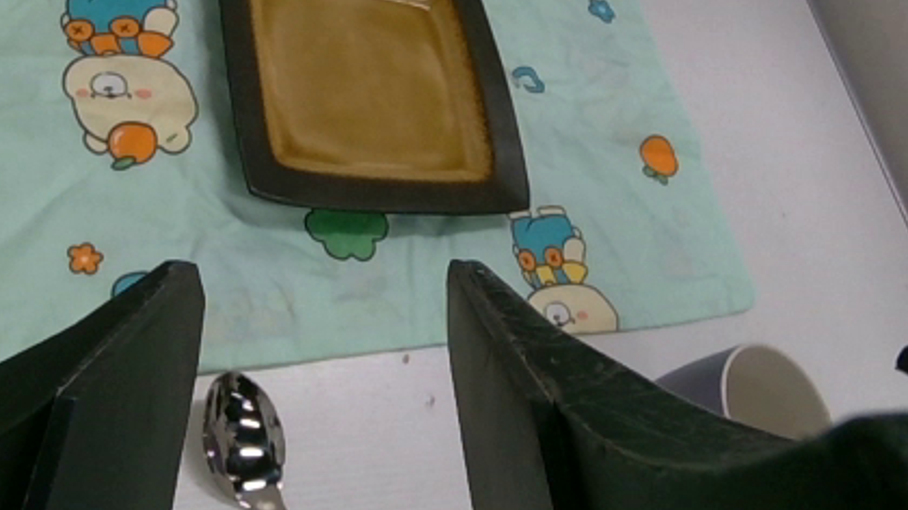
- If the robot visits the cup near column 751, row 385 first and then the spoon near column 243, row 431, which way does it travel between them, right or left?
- left
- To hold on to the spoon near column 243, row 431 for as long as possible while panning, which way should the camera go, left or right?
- left
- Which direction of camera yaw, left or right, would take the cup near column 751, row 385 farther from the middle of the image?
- left
